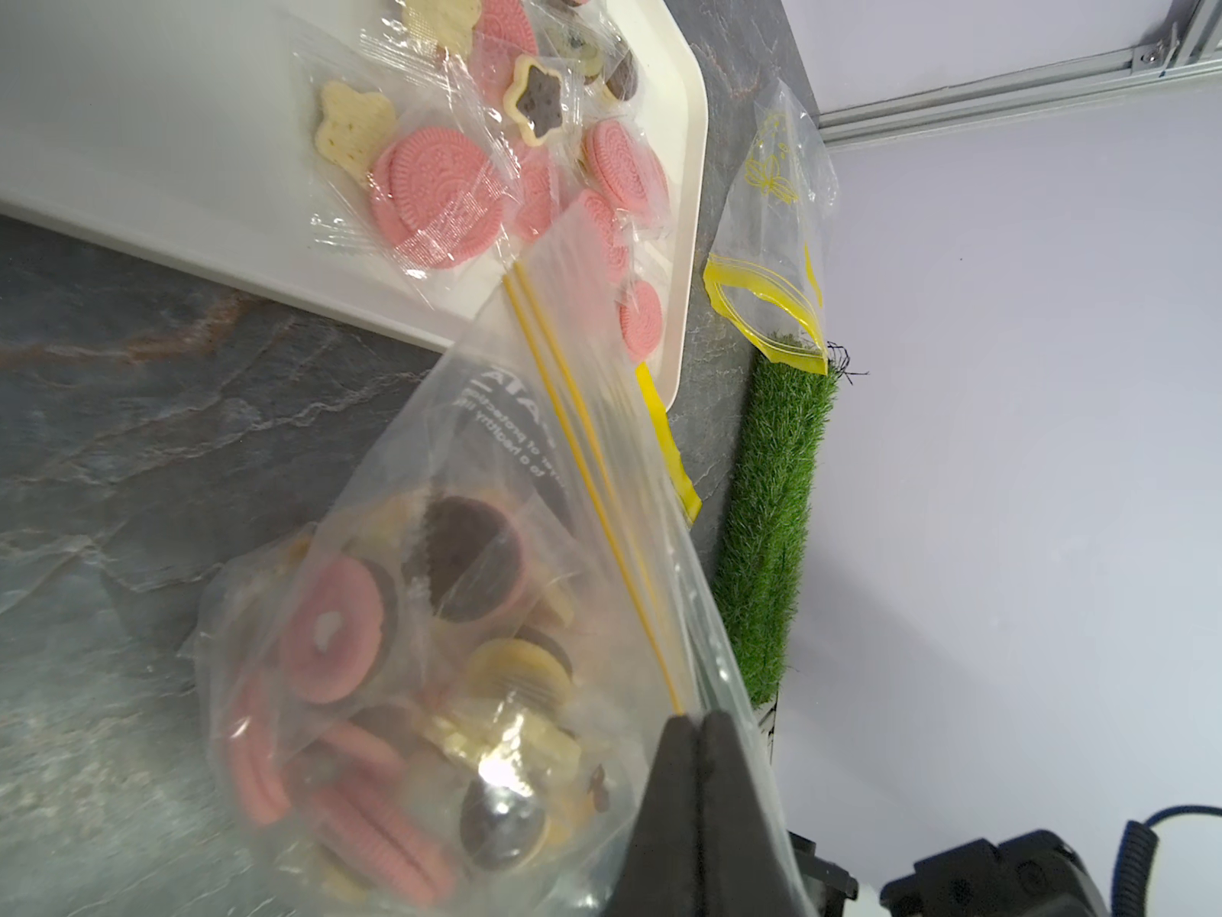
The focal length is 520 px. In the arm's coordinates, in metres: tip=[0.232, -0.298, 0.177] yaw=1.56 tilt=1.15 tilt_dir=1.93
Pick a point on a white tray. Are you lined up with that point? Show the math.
White tray: pixel (104, 120)
Where the gripper would land if lowered straight down: (242, 595)
Error right in the image ≈ -0.019 m
Error up in the image ≈ 0.123 m
Image right, in the arm's axes = (cos(yaw), sin(yaw)) = (cos(1.56), sin(1.56)) = (0.011, 1.000)
Image up, in the arm's axes = (-sin(yaw), cos(yaw)) = (-1.000, 0.011)
Move = error right × image right + error up × image up = -0.019 × (0.011, 1.000) + 0.123 × (-1.000, 0.011) = (-0.123, -0.018) m
Goal = tip + move = (0.232, -0.298) + (-0.123, -0.018) = (0.109, -0.316) m
Distance to move = √((-0.123)² + (-0.018)²) = 0.124 m
Lined up (within 0.02 m)? 0.124 ≥ 0.02, so no
